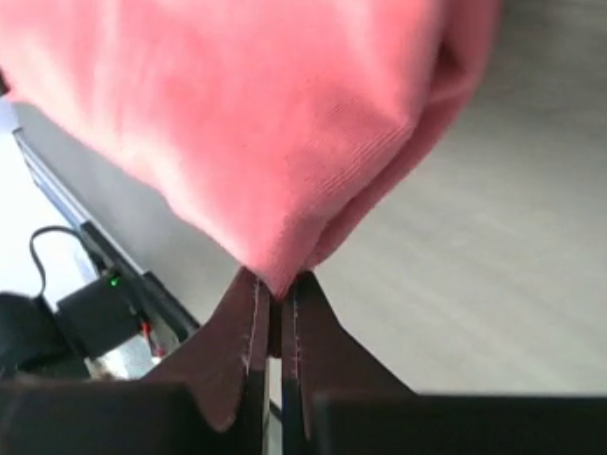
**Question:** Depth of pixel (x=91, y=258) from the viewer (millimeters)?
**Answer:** 661 mm, roughly.

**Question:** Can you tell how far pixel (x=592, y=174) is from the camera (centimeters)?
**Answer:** 14.7 cm from the camera.

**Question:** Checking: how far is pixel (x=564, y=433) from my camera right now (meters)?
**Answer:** 0.034 m or so.

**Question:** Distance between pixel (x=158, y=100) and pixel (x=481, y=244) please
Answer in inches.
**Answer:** About 3.9 in, straight-line.

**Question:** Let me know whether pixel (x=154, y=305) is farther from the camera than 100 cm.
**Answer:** No.

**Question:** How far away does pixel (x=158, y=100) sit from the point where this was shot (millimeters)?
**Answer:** Roughly 194 mm.

